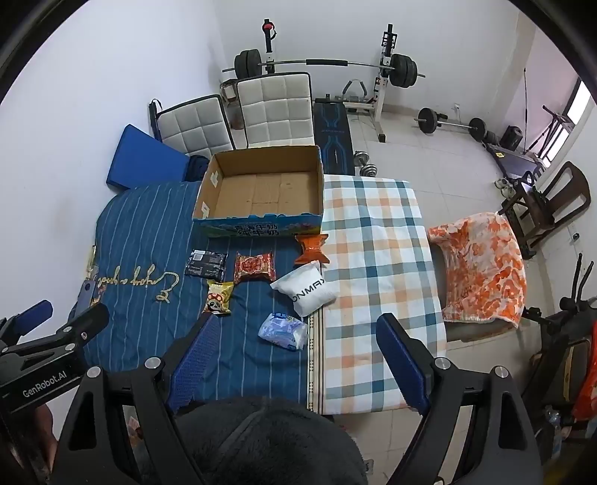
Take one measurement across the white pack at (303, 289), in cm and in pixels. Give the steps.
Real size ≈ 10.4 cm
Edges: (293, 271), (315, 309)
Size in pixels = √((315 - 293)² + (309 - 271)²) = 44 px
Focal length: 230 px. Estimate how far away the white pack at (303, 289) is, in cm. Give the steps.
Distance = focal length × real size / size in pixels = 230 × 10.4 / 44 = 54.4 cm
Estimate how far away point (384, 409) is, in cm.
41.1
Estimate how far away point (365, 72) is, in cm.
159.3
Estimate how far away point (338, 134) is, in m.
1.624
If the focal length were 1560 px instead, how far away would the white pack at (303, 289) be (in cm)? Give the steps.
Distance = focal length × real size / size in pixels = 1560 × 10.4 / 44 = 368.7 cm
